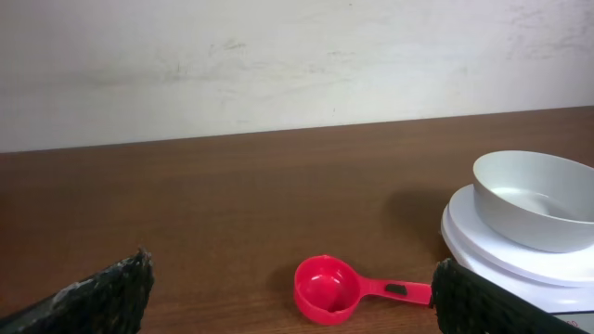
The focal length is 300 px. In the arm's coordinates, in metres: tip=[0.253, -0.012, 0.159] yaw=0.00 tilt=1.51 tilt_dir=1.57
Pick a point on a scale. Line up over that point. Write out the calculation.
Scale: at (548, 277)
Spot straight below the gripper: below the image
Offset right in the image ~ 0.202 m
Offset up in the image ~ 0.106 m
Image right, in the arm's axes = (cos(yaw), sin(yaw)) = (cos(0.00), sin(0.00)) = (1.000, 0.000)
Image up, in the arm's axes = (-sin(yaw), cos(yaw)) = (0.000, 1.000)
Move = offset right * image right + offset up * image up = 0.202 * (1.000, 0.000) + 0.106 * (0.000, 1.000) = (0.202, 0.106) m
Goal = tip + move = (0.253, -0.012) + (0.202, 0.106) = (0.455, 0.094) m
Distance to move = sqrt(0.202**2 + 0.106**2) = 0.228 m
Lined up before the move (within 0.02 m)? 0.228 >= 0.02, so no
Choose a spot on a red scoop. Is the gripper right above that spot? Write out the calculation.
Red scoop: at (330, 287)
Spot straight below the gripper: below the image
Offset right in the image ~ 0.022 m
Offset up in the image ~ 0.122 m
Image right, in the arm's axes = (cos(yaw), sin(yaw)) = (cos(0.00), sin(0.00)) = (1.000, 0.000)
Image up, in the arm's axes = (-sin(yaw), cos(yaw)) = (0.000, 1.000)
Move = offset right * image right + offset up * image up = 0.022 * (1.000, 0.000) + 0.122 * (0.000, 1.000) = (0.022, 0.122) m
Goal = tip + move = (0.253, -0.012) + (0.022, 0.122) = (0.275, 0.110) m
Distance to move = sqrt(0.022**2 + 0.122**2) = 0.124 m
Lined up (within 0.02 m)? 0.124 >= 0.02, so no
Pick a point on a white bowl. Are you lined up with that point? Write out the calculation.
White bowl: at (533, 186)
Spot straight below the gripper: below the image
Offset right in the image ~ 0.252 m
Offset up in the image ~ 0.208 m
Image right, in the arm's axes = (cos(yaw), sin(yaw)) = (cos(0.00), sin(0.00)) = (1.000, 0.000)
Image up, in the arm's axes = (-sin(yaw), cos(yaw)) = (0.000, 1.000)
Move = offset right * image right + offset up * image up = 0.252 * (1.000, 0.000) + 0.208 * (0.000, 1.000) = (0.252, 0.208) m
Goal = tip + move = (0.253, -0.012) + (0.252, 0.208) = (0.505, 0.196) m
Distance to move = sqrt(0.252**2 + 0.208**2) = 0.327 m
Lined up (within 0.02 m)? 0.327 >= 0.02, so no
